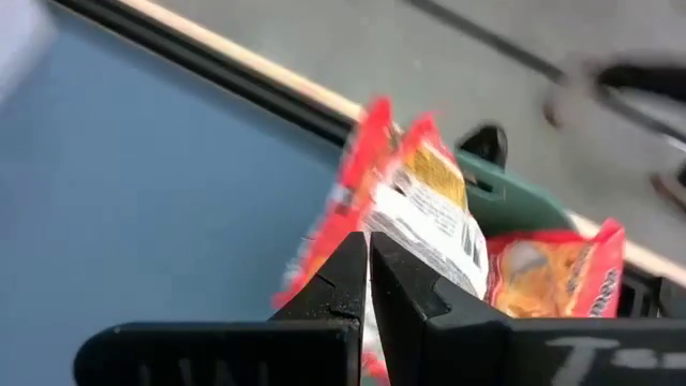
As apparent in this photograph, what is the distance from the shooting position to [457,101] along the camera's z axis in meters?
1.267

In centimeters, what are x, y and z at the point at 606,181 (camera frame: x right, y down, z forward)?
(96.0, -3.1, 125.3)

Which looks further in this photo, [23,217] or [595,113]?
[595,113]

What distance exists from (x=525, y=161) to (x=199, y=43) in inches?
47.93

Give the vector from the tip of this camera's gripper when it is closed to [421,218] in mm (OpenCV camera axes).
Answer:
(26, -6, 51)

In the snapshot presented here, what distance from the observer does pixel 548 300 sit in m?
0.179

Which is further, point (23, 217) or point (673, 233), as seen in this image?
point (673, 233)

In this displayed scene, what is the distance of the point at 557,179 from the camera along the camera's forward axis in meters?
1.227

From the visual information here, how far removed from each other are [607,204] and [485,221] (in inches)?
50.70

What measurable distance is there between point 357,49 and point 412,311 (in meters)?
1.326

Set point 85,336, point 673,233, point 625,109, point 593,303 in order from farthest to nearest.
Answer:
point 625,109, point 673,233, point 85,336, point 593,303

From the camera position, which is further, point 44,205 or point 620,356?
point 44,205

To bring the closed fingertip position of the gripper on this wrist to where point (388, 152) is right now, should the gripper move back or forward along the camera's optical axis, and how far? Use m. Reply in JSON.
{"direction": "forward", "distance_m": 0.061}

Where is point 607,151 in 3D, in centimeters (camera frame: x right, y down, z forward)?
(99.7, -14.4, 129.5)

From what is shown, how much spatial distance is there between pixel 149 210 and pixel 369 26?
4.103 feet

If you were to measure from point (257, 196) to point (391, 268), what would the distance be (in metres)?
0.210

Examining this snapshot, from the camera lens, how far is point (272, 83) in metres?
0.294

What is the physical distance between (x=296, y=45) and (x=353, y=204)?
3.996 feet

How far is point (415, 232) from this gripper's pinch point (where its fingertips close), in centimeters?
5.3

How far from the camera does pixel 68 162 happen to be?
0.261 meters

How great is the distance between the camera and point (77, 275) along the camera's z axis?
0.792 ft

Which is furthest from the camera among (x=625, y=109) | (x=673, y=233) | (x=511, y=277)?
(x=625, y=109)

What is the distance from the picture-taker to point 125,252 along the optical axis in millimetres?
250

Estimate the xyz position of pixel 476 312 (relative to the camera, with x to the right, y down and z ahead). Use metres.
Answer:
(0.023, 0.021, 0.060)

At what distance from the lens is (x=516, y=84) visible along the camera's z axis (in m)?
1.329

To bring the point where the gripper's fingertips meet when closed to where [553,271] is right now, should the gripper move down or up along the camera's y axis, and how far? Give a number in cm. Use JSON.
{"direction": "down", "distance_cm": 2.5}

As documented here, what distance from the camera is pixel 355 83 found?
1235 millimetres
